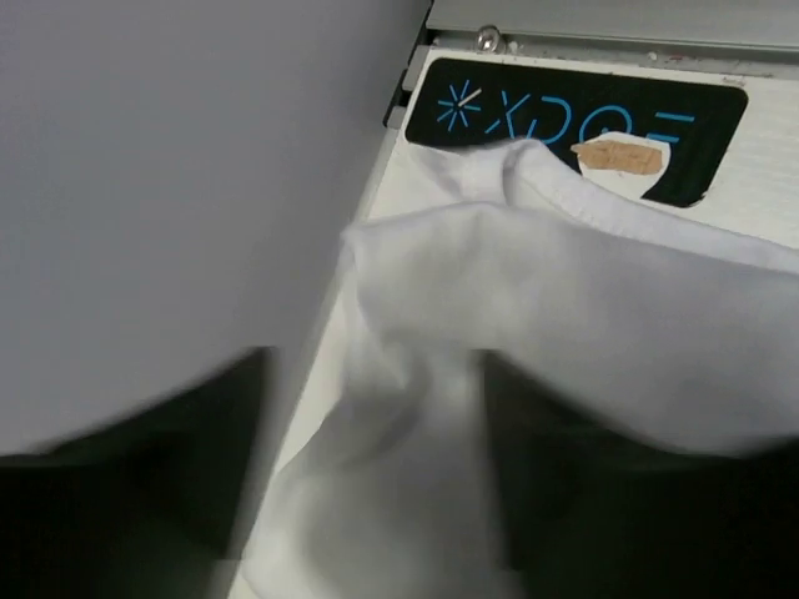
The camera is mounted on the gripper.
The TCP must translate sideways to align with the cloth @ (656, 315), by 79 millimeters to the right.
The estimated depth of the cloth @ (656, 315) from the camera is 134 millimeters.
